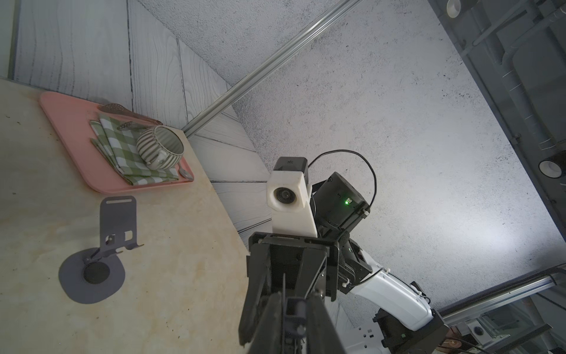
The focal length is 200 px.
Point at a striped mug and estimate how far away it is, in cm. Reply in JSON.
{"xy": [160, 146], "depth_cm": 48.3}
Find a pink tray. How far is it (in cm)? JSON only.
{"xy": [69, 112], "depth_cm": 40.7}
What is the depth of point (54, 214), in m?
0.318
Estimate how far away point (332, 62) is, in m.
0.681
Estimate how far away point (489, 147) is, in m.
0.605
